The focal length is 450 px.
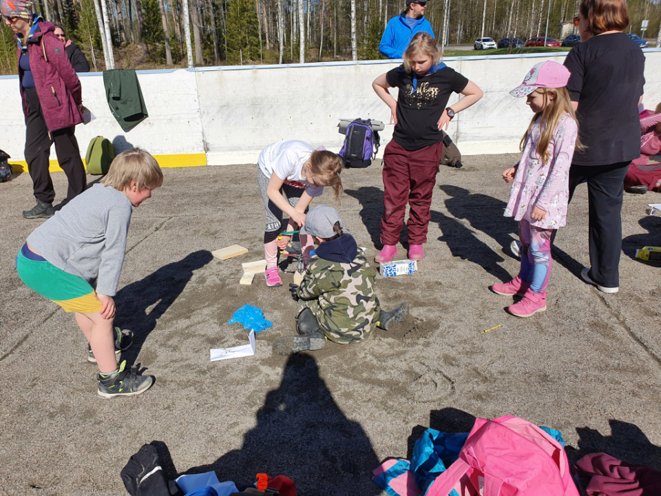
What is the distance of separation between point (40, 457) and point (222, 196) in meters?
5.12

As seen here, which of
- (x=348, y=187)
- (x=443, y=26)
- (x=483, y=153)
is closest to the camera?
(x=348, y=187)

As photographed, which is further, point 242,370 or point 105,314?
point 242,370

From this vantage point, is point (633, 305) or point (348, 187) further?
point (348, 187)

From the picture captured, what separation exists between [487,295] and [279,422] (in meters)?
2.32

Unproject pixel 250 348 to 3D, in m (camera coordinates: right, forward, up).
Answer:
(-0.60, 3.39, -0.75)

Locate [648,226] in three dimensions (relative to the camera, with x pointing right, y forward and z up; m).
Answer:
(3.94, 5.58, 0.27)

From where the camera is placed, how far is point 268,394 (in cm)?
296

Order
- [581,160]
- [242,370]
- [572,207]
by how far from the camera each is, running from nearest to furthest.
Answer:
[242,370]
[581,160]
[572,207]

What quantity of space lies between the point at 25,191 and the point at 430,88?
701cm

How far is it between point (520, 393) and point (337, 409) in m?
1.17

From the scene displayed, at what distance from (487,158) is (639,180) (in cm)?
273

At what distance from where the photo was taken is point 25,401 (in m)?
2.93

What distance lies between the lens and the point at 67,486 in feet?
7.62

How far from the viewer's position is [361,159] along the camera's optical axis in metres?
5.80

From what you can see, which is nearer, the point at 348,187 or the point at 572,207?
the point at 572,207

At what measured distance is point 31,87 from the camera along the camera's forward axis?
6129 mm

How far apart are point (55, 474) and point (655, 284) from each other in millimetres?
4890

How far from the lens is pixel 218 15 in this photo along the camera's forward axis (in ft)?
122

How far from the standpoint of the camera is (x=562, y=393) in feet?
9.39

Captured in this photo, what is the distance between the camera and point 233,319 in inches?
150

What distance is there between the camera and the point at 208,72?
8.57 metres

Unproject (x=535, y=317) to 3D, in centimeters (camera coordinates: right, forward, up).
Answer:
(169, 372, -58)
